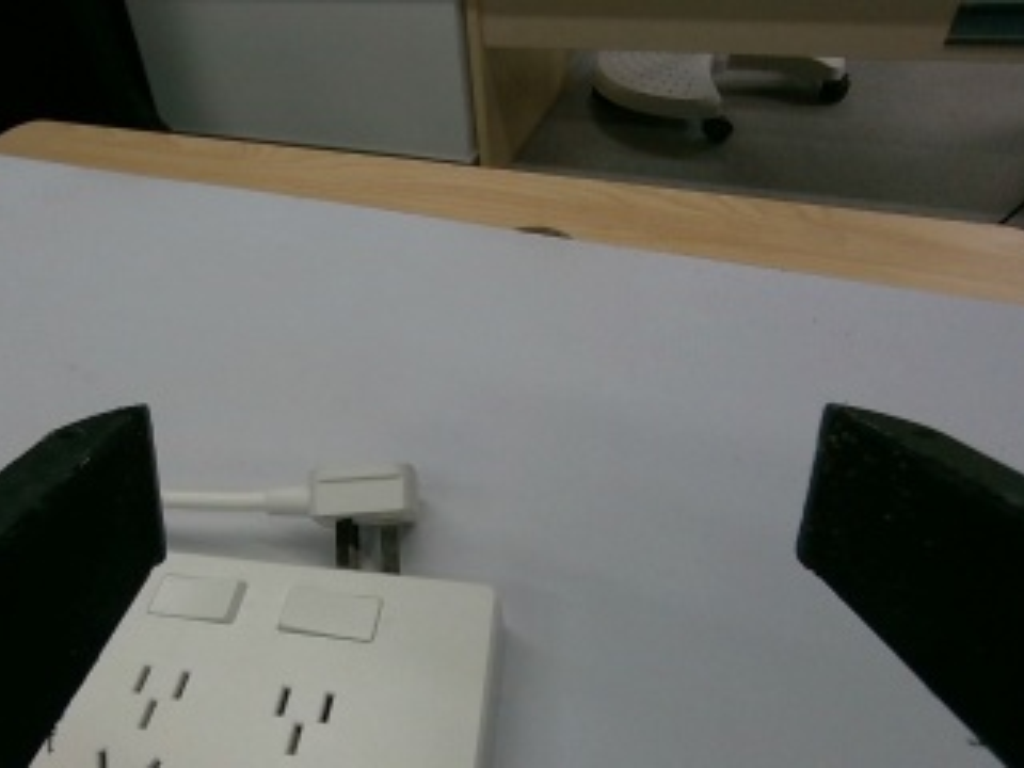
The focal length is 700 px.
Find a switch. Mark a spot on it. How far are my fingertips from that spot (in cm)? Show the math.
Where the fingertips would meet: pixel (470, 424), depth ≈ 11.2 cm
Switch: pixel (324, 616), depth ≈ 20.6 cm
Forward = object depth - fingertip depth = 20.6 - 11.2 = 9.4 cm
Right of the fingertips ≈ -3.6 cm
Down from the fingertips ≈ 6.3 cm
Distance = √(forward² + right² + down²) = √(9.4² + (-3.6)² + 6.3²) = 11.9 cm
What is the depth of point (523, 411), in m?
0.29
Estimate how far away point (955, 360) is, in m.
0.28
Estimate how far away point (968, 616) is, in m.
0.07
